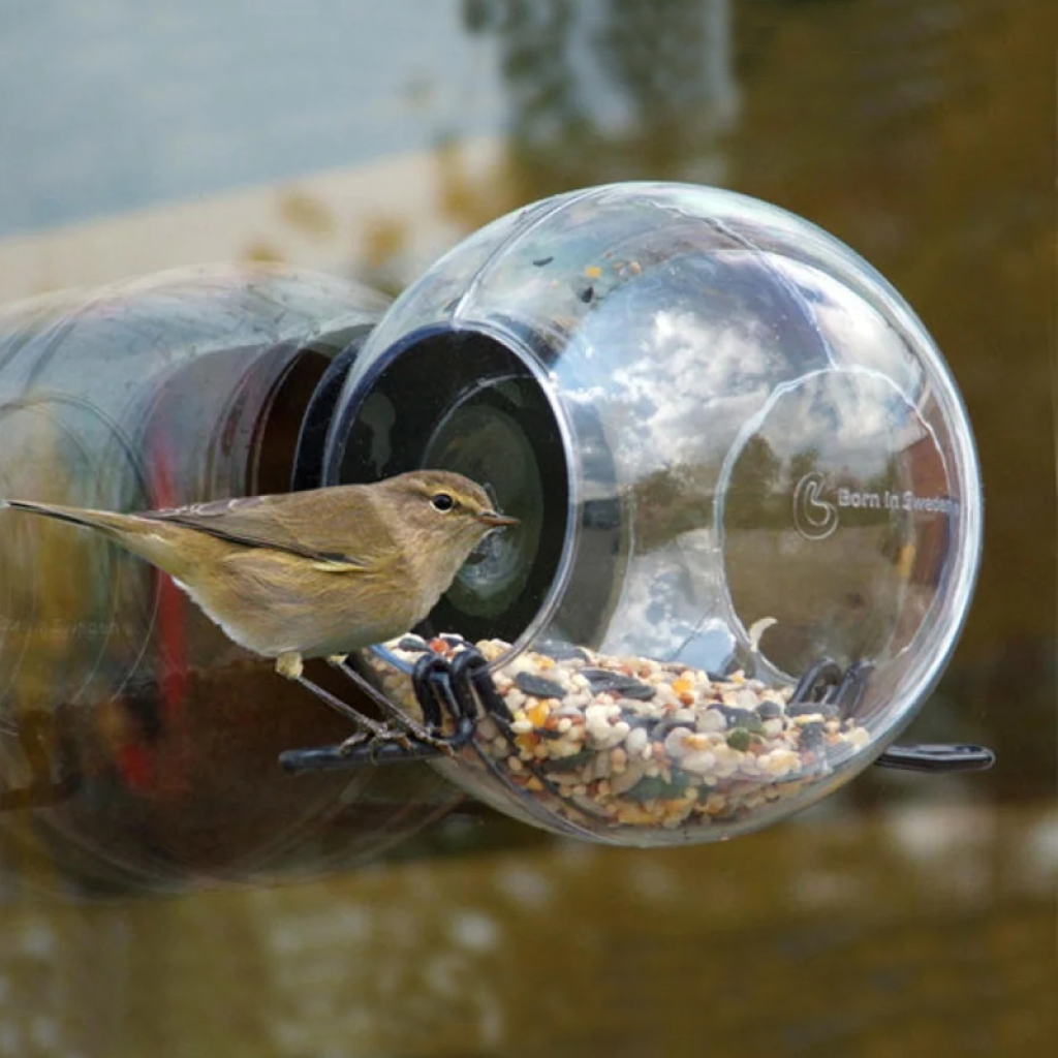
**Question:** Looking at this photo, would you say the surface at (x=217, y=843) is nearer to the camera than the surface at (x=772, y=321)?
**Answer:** No

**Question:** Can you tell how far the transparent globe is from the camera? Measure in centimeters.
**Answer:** Estimated at 59.9cm.

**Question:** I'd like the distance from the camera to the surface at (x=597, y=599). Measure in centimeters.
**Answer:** It's 60.3cm away.

